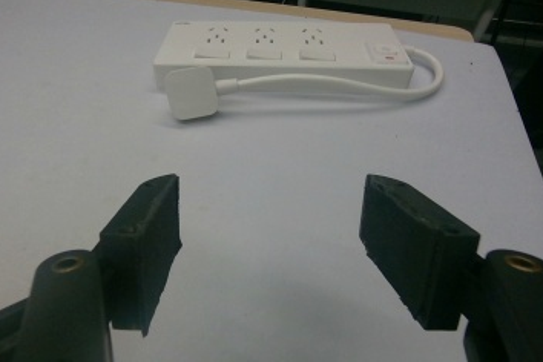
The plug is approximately 3.5 cm in width.
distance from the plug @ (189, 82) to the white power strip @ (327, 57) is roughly 11.8 cm
